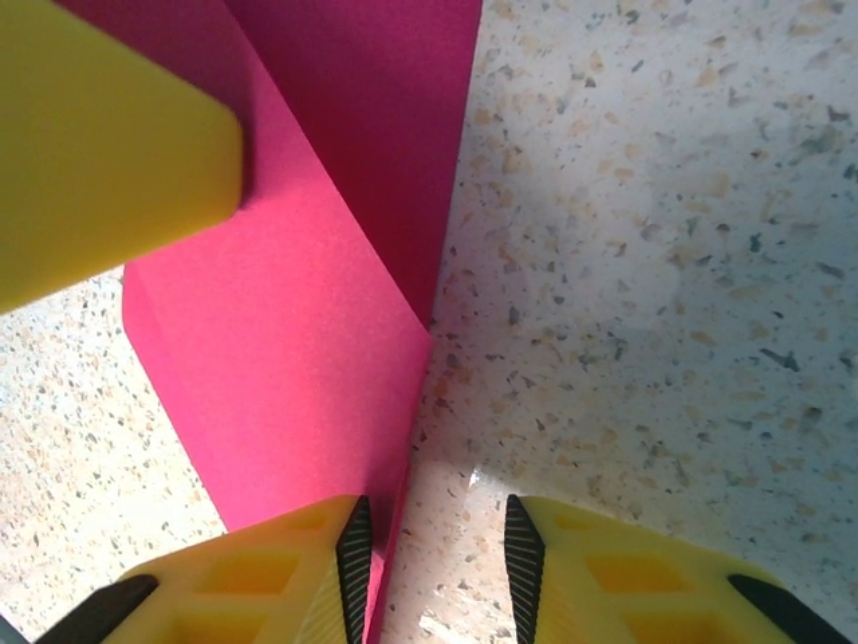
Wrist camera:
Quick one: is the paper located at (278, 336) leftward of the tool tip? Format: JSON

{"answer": true}

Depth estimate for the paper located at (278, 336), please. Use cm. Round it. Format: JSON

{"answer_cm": 12}

